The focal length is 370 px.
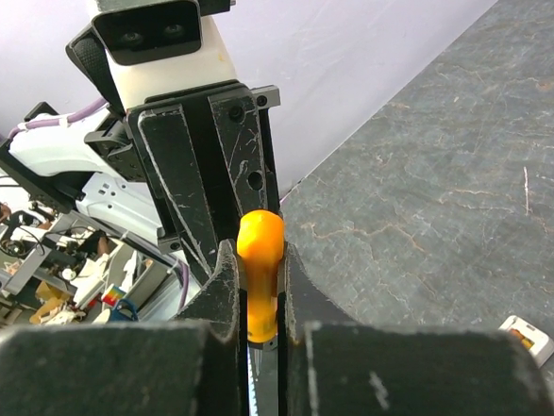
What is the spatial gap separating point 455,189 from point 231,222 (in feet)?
1.266

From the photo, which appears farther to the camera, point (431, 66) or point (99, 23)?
point (431, 66)

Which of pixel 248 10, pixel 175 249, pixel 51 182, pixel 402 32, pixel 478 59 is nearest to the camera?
pixel 175 249

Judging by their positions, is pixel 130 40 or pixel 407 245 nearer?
pixel 130 40

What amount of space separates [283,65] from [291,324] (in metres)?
0.721

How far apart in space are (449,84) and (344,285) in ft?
1.263

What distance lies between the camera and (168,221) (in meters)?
0.215

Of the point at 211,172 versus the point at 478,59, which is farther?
the point at 478,59

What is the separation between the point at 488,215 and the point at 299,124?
1.503ft

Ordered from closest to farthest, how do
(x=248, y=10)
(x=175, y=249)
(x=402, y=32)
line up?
(x=175, y=249) < (x=248, y=10) < (x=402, y=32)

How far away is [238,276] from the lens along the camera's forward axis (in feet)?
0.370

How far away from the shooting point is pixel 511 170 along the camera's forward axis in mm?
442

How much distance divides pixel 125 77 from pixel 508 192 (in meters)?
0.425

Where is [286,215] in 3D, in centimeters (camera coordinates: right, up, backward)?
(1.9, -1.5, -74.2)

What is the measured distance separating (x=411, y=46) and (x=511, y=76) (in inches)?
10.62

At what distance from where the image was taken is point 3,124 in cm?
67.8

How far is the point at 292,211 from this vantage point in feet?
2.419

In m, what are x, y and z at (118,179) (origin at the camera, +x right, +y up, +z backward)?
(-0.215, 0.038, -0.494)

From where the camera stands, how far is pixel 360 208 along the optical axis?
1.953 feet

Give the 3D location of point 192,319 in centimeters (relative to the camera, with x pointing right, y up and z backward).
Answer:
(-1.9, -2.4, -8.0)

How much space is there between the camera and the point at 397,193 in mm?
554

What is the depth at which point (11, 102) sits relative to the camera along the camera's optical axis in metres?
0.661

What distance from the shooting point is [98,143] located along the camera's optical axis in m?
0.310
